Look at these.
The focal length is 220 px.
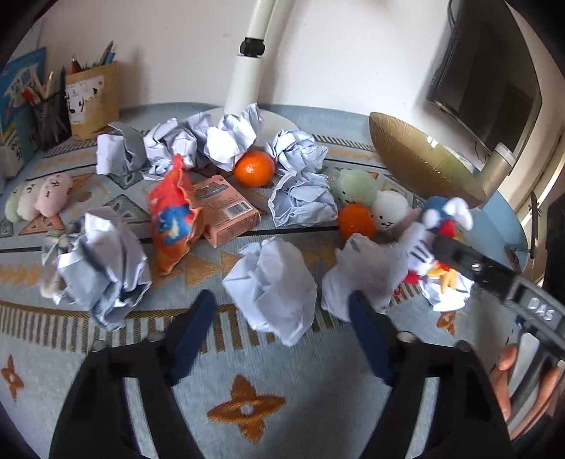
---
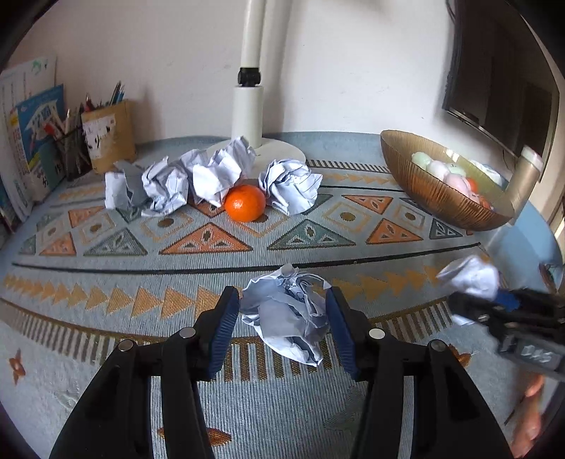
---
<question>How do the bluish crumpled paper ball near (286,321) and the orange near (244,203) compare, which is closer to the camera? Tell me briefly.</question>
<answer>the bluish crumpled paper ball</answer>
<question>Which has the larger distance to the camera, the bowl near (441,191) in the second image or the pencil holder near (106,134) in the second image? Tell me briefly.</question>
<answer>The pencil holder, I'd say.</answer>
